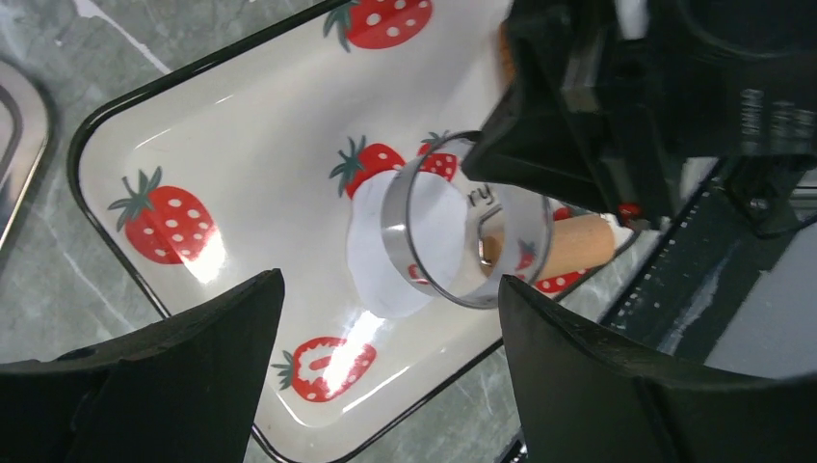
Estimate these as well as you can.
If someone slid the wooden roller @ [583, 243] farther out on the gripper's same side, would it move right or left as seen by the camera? right
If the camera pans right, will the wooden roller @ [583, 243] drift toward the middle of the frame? yes
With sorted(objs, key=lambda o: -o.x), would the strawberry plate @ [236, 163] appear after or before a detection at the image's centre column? after
